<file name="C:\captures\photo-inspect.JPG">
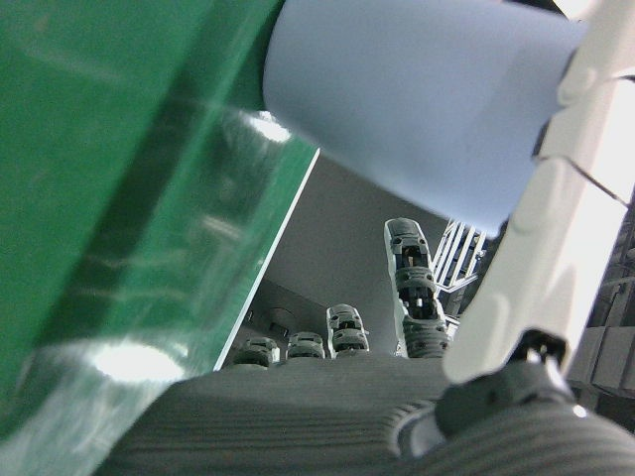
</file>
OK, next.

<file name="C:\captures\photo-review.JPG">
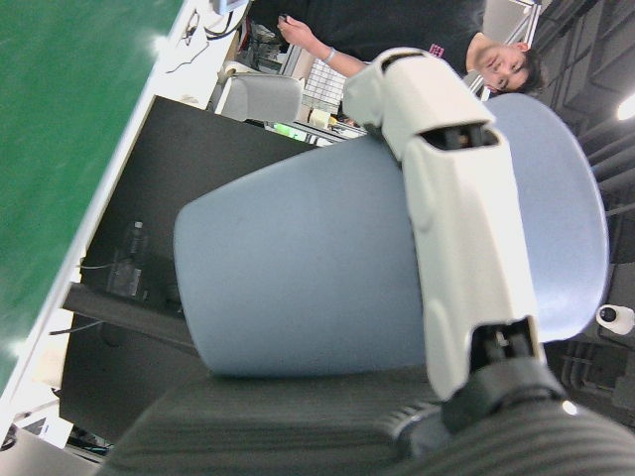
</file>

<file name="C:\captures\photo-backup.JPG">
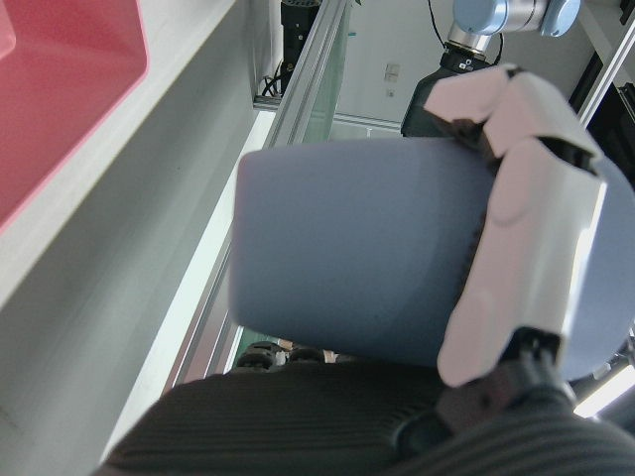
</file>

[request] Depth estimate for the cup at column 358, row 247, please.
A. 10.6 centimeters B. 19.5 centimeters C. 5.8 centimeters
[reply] A
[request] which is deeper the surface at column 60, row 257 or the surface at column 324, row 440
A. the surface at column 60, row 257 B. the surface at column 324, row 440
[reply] A
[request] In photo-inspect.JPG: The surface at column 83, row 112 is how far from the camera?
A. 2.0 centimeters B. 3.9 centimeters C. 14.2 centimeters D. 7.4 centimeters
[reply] D
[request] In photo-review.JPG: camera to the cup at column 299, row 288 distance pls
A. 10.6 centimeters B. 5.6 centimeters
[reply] A
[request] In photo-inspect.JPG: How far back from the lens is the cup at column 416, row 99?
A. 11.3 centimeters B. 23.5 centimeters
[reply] A
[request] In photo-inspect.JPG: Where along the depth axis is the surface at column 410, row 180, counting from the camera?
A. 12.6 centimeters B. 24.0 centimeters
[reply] A
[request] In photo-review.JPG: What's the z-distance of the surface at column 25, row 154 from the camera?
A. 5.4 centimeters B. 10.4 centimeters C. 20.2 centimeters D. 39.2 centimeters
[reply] C
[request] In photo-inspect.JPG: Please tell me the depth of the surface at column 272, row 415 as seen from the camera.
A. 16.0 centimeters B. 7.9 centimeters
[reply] B
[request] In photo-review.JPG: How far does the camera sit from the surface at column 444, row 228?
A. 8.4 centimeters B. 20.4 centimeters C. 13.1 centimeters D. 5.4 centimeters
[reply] A
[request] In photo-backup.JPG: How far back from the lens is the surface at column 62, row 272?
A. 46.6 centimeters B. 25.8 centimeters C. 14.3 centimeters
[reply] A
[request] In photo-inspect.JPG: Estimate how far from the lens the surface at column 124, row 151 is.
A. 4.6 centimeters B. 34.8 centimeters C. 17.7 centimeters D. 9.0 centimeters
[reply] D
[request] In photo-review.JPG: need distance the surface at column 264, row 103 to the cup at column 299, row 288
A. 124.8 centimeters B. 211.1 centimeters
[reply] B
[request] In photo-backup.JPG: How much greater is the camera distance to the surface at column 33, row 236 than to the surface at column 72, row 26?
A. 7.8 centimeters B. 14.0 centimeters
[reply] A
